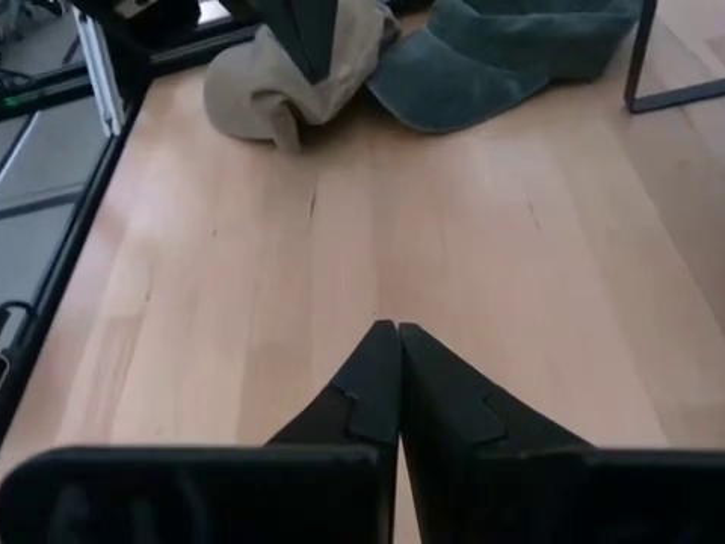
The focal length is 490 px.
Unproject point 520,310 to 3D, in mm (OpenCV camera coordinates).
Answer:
(96, 23, 297)

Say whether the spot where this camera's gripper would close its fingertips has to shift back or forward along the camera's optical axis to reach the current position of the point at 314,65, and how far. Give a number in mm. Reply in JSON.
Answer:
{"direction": "forward", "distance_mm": 92}

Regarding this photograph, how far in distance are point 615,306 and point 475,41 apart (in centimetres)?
24.6

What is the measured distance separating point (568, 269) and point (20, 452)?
385 millimetres

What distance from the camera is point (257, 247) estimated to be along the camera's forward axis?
1.273 feet

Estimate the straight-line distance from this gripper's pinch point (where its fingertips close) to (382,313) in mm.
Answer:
211

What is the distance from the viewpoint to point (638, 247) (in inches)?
11.91

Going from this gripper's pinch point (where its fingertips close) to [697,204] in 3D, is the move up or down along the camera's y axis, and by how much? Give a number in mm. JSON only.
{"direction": "up", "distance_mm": 60}

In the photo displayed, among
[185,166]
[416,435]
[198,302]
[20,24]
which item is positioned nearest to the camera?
[416,435]

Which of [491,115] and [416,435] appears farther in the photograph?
[491,115]

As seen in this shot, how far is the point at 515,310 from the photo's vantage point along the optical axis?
0.978ft

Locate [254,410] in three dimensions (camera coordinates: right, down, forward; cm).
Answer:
(-6.7, 8.6, 30.2)

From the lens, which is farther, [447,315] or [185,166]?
[185,166]

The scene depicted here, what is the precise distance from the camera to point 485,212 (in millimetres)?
349

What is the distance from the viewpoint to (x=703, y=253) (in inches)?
11.39

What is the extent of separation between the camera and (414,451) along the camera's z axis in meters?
0.090

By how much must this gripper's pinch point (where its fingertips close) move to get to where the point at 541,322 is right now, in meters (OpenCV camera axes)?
(0.097, 0.012, 0.180)

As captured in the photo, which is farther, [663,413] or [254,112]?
[254,112]

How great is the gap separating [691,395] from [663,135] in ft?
0.644

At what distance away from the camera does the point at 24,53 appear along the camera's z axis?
288.1 cm

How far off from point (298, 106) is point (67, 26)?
3.425 m

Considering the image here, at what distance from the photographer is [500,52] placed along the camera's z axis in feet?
1.298

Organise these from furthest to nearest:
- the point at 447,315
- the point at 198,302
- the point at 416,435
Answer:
the point at 198,302 → the point at 447,315 → the point at 416,435

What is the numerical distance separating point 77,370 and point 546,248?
0.347 m

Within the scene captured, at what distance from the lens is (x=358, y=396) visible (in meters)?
0.071

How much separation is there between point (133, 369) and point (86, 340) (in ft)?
0.201

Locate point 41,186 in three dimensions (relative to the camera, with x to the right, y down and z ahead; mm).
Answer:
(-1400, -372, 2076)
